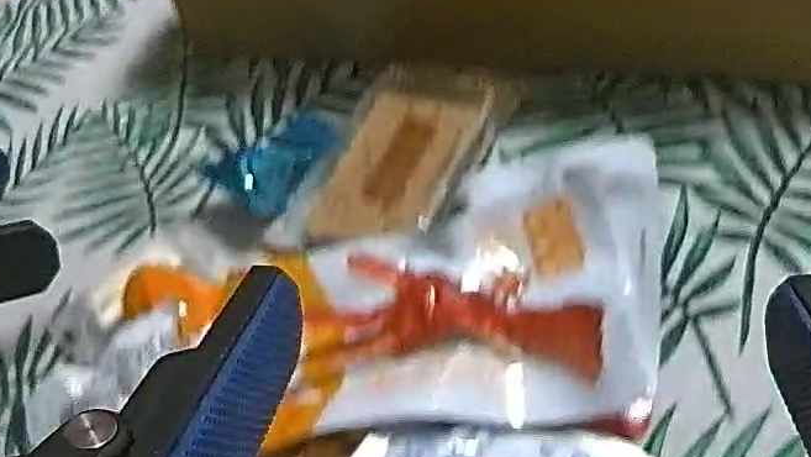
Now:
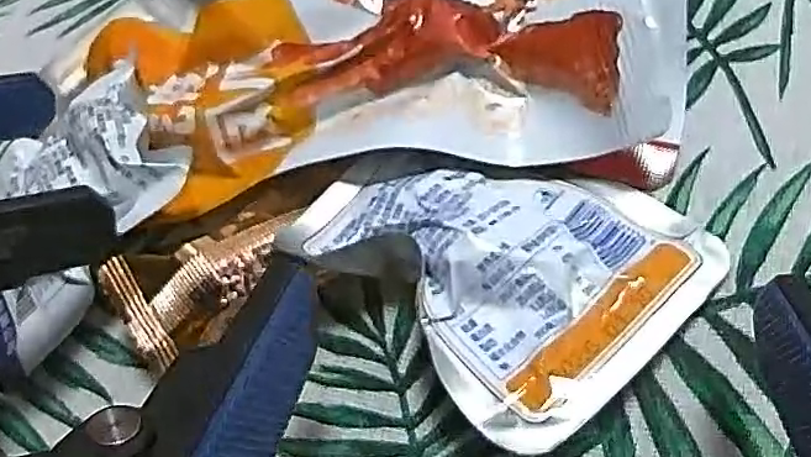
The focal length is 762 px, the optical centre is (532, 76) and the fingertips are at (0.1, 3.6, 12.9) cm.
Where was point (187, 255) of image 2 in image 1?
out of view
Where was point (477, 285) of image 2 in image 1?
out of view
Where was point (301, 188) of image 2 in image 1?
[339, 441]
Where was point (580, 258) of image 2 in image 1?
out of view
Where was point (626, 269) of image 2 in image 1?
out of view
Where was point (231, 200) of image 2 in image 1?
[278, 451]
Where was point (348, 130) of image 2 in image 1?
[376, 394]
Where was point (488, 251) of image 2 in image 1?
out of view
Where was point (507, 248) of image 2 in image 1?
out of view
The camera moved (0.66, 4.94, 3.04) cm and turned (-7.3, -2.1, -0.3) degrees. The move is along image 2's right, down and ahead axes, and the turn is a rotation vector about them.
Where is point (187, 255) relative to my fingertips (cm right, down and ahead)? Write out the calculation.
Match in image 1: out of view, so can't triangulate
Depth by eye: about 14.2 cm
Right of the camera: about -7.1 cm
Down from the camera: about 3.7 cm
From the fingertips = (right, down, depth) - fingertips = (-7.1, 3.7, 14.2) - (0.1, 3.6, 12.9) = (-7.2, 0.1, 1.3) cm
Would the fingertips close on that exact spot? no
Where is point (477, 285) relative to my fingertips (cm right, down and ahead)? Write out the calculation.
Match in image 1: out of view, so can't triangulate
Depth by eye: about 14.1 cm
Right of the camera: about -1.1 cm
Down from the camera: about 4.0 cm
From the fingertips = (right, down, depth) - fingertips = (-1.1, 4.0, 14.1) - (0.1, 3.6, 12.9) = (-1.2, 0.4, 1.2) cm
Would the fingertips close on that exact spot? maybe
